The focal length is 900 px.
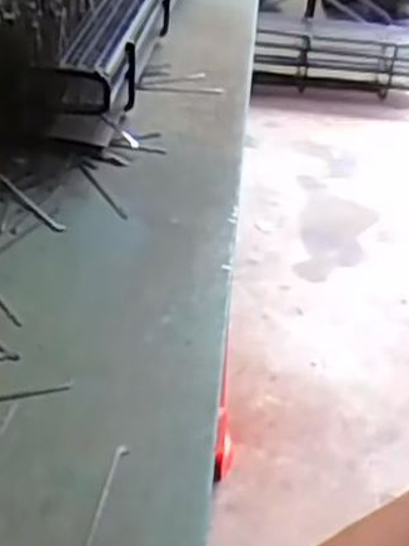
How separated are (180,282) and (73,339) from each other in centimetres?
11.3

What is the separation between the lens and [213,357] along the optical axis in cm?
68.5

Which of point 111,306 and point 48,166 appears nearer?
point 111,306

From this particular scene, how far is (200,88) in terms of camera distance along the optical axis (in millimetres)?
1078

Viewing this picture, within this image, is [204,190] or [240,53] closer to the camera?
[204,190]

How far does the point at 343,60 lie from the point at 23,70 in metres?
1.917

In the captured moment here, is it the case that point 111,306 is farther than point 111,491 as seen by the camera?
Yes

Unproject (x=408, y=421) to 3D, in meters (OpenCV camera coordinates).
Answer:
(0.334, 0.246, 1.517)

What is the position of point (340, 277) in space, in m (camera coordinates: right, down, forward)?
(0.280, 0.011, 1.900)

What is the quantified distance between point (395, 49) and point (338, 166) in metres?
0.563

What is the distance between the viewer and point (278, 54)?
262.8 centimetres

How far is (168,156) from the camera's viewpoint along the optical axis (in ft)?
3.085

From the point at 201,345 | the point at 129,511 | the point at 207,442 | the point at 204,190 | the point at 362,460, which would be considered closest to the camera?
the point at 129,511

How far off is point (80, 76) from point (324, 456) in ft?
2.651

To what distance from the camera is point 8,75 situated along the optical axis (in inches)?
35.22

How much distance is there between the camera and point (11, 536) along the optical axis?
0.531 metres

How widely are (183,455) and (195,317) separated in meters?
0.150

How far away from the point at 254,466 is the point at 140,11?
28.81 inches

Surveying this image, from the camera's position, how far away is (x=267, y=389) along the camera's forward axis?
5.179 ft

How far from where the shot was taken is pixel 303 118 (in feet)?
8.177

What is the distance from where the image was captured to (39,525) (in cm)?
54.0

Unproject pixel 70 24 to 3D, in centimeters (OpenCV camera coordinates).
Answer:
(-14.6, -27.2, 97.7)

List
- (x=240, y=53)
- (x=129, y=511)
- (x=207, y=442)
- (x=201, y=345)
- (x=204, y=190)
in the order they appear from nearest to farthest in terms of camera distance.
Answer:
(x=129, y=511) < (x=207, y=442) < (x=201, y=345) < (x=204, y=190) < (x=240, y=53)
